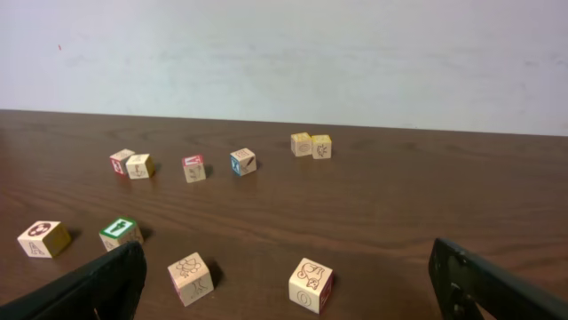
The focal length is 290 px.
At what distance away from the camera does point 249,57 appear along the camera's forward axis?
57.4cm

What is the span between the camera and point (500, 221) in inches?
13.45

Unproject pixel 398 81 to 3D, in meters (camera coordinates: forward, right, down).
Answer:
(0.533, 0.218, -0.144)

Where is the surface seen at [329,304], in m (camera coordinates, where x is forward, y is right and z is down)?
(0.264, 0.044, 0.134)

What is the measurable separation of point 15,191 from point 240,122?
1.321 feet

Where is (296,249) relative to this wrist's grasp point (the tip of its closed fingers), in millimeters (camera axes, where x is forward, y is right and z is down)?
(228, 17, 66)

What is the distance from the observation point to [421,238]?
326 millimetres

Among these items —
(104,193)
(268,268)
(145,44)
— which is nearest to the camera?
(268,268)

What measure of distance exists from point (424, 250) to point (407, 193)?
10.3 centimetres

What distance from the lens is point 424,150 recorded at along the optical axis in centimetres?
49.5

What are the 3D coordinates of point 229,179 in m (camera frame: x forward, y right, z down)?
(0.450, -0.081, 0.031)

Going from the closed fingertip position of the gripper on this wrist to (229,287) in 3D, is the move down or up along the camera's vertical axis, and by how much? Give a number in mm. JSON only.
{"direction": "down", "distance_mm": 92}

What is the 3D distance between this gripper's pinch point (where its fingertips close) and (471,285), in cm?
5.3

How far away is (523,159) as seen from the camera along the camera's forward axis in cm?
45.7

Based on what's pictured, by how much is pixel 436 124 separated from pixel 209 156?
17.17 inches

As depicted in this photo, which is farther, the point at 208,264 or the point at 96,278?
the point at 208,264

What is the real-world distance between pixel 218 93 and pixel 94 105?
0.35 metres

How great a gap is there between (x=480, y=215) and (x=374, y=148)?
20.1 centimetres

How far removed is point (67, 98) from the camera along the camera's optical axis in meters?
0.74

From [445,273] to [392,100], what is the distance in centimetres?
51.9

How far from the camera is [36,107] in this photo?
778mm

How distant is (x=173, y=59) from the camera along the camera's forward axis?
2.012 ft

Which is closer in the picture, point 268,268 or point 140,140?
point 268,268

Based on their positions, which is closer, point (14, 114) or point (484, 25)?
point (484, 25)

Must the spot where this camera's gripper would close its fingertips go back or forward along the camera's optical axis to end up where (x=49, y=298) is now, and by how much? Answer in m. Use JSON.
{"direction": "back", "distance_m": 0.033}

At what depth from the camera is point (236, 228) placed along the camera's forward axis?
0.36 meters

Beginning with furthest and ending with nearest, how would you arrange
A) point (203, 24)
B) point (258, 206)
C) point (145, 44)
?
point (145, 44) > point (203, 24) > point (258, 206)
